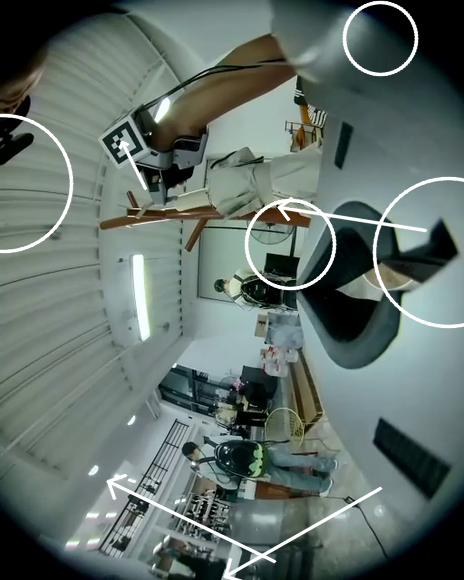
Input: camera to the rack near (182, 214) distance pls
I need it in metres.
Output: 0.33
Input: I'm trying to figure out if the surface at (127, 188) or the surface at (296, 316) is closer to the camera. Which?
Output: surface at (127, 188)
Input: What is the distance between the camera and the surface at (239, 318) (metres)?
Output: 3.77
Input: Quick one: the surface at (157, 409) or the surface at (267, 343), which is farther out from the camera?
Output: surface at (157, 409)
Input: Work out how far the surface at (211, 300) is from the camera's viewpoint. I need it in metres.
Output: 3.81
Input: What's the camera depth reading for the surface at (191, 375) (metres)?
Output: 4.07
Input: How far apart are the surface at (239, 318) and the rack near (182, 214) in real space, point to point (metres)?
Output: 3.60
